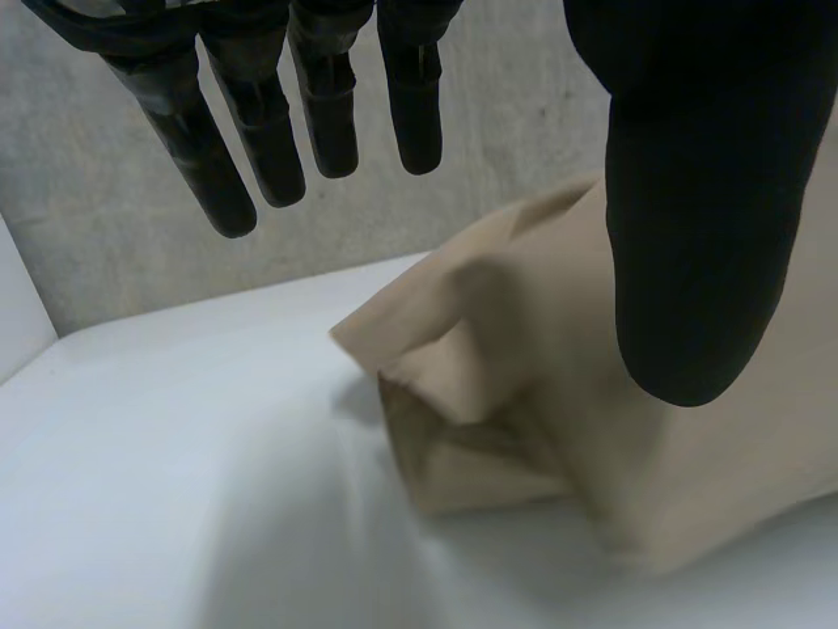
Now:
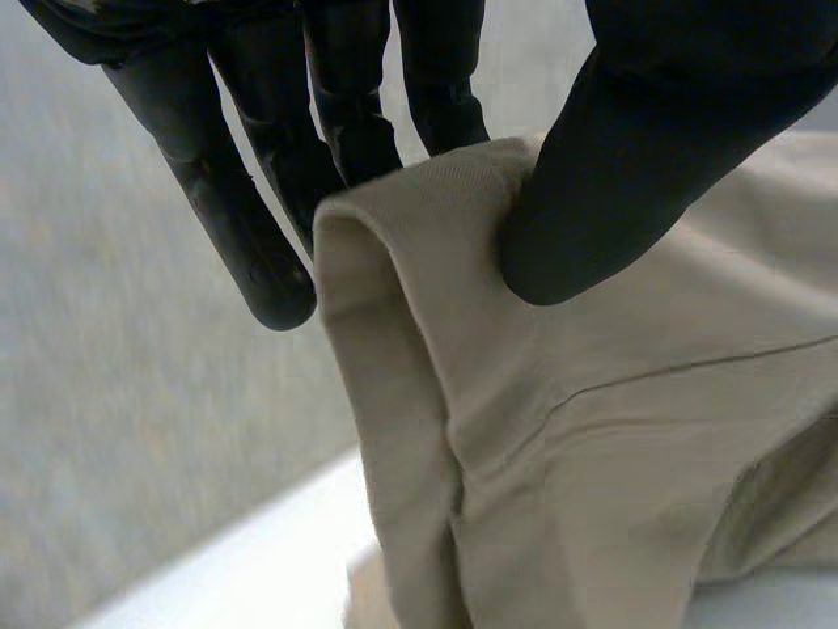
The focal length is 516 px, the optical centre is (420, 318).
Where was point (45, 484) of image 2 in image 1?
[115, 171]
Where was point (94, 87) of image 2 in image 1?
out of view
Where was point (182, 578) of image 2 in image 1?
[223, 307]
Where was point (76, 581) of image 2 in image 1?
[126, 277]
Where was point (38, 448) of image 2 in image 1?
[115, 132]
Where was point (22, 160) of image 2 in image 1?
out of view
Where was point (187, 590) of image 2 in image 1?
[226, 315]
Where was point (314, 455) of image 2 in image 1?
[378, 242]
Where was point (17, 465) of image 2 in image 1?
[93, 142]
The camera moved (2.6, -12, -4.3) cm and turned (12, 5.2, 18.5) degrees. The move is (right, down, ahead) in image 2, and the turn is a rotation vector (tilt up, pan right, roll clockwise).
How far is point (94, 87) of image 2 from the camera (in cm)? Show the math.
Match in image 1: out of view, so can't triangulate
Depth by eye: about 61.7 cm
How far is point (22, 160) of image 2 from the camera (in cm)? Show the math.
Match in image 1: out of view, so can't triangulate
Depth by eye: about 59.7 cm
